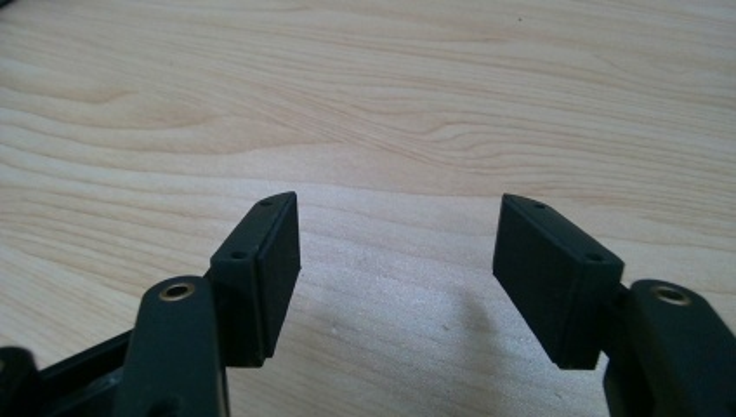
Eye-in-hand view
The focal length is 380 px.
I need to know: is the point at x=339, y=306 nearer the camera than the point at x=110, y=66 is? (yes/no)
Yes.

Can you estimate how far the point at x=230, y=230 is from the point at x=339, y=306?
Roughly 5.0 centimeters.

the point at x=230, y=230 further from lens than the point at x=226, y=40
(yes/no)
No.

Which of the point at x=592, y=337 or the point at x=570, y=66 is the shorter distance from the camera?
The point at x=592, y=337.

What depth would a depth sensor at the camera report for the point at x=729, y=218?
Roughly 13.3 centimeters.

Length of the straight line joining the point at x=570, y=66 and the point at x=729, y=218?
Roughly 9.3 centimeters.

